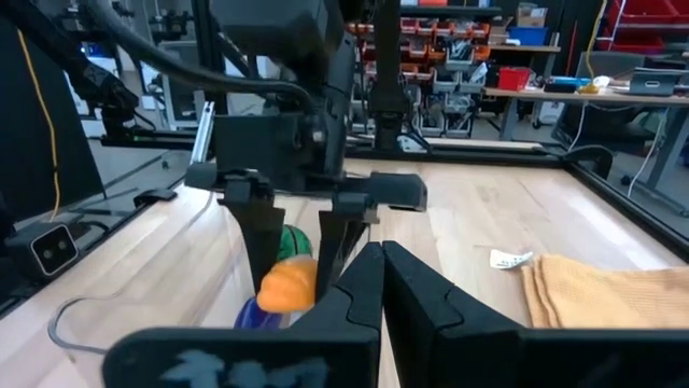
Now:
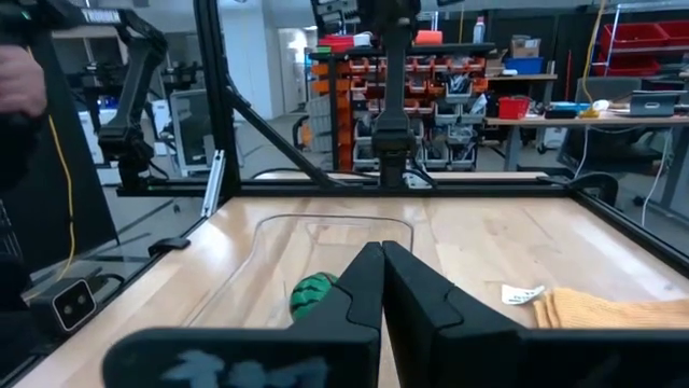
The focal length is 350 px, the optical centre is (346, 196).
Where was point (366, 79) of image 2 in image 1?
[365, 39]
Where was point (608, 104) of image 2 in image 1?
[609, 80]
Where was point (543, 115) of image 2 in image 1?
[542, 88]
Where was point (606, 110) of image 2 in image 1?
[606, 87]
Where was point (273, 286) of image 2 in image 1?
hidden
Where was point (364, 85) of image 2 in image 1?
[363, 46]
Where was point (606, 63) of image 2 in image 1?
[611, 38]
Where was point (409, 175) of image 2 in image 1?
[404, 138]
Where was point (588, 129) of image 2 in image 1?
[585, 105]
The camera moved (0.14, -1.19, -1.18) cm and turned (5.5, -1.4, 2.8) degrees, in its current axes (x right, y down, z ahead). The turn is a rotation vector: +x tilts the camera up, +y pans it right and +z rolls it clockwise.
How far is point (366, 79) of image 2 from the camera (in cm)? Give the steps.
In image 1: (365, 39)
Lens distortion: small
Corrected for the turn = (365, 39) rotated by (-5.5, 1.4, -2.8) degrees = (366, 77)
Parallax in y = 77 − 79 = -2 px, too small to triangulate
Depth by eye ≈ 246.8 cm
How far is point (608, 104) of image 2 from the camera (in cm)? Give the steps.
In image 1: (609, 80)
Lens distortion: small
Corrected for the turn = (609, 80) rotated by (-5.5, 1.4, -2.8) degrees = (610, 102)
Parallax in x = 610 − 608 = 2 px, too small to triangulate
Depth by eye ≈ 253.6 cm
